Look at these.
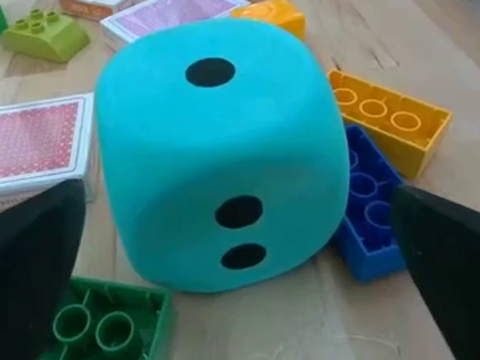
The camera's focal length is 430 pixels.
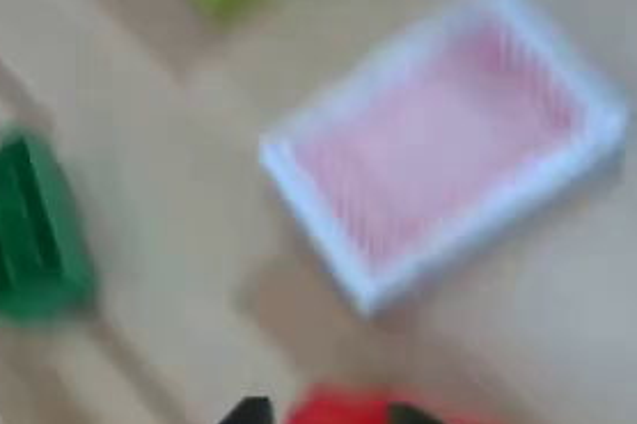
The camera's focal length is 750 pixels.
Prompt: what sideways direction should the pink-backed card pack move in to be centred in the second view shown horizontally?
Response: left

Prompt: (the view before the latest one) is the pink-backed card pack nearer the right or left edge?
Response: left

